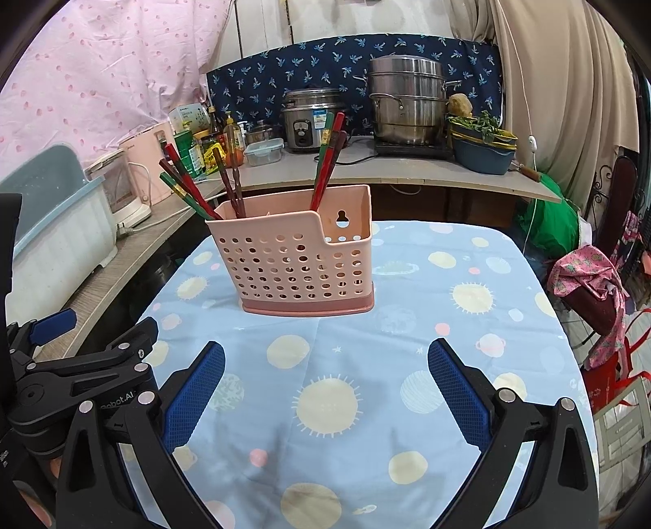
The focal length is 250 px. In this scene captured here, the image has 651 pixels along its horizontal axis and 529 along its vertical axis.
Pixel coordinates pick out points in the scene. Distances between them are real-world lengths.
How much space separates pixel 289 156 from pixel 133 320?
79.9cm

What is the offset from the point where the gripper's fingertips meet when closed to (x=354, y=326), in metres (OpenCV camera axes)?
(0.033, 0.029, 0.174)

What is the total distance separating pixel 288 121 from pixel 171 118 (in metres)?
0.60

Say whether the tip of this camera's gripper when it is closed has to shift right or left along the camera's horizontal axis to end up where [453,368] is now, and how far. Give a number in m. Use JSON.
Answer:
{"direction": "right", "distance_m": 0.045}

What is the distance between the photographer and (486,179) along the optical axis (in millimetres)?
604

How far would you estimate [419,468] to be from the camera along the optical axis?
6.45 inches

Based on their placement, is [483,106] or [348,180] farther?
[483,106]

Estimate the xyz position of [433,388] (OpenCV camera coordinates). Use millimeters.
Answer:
(108, 118, 223)

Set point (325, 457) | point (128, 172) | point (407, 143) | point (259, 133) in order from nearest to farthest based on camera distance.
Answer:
point (325, 457) < point (128, 172) < point (407, 143) < point (259, 133)

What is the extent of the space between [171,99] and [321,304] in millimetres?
1185

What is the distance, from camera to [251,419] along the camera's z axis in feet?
0.73

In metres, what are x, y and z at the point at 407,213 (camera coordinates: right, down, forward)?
(0.260, -0.195, 0.776)

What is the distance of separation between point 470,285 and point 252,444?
13.67 inches

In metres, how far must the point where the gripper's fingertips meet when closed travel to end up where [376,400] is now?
0.14

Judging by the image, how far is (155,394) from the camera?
0.205ft

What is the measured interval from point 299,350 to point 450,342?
17.8 cm

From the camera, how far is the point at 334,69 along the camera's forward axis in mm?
861

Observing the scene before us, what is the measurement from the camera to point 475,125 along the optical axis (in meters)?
0.55

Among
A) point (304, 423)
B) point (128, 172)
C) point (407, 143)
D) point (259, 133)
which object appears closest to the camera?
point (304, 423)

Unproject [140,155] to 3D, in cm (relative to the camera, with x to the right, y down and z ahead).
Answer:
(-55.5, -35.2, 53.5)

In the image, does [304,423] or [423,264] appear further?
[423,264]

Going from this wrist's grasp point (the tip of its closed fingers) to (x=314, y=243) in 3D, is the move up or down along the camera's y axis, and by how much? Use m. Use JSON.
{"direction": "up", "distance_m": 0.067}

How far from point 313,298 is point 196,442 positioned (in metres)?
0.23

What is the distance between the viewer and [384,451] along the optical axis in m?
0.18

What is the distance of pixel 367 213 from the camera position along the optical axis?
28.3 cm

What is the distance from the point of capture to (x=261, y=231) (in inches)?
9.99

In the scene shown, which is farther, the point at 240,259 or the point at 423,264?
the point at 423,264
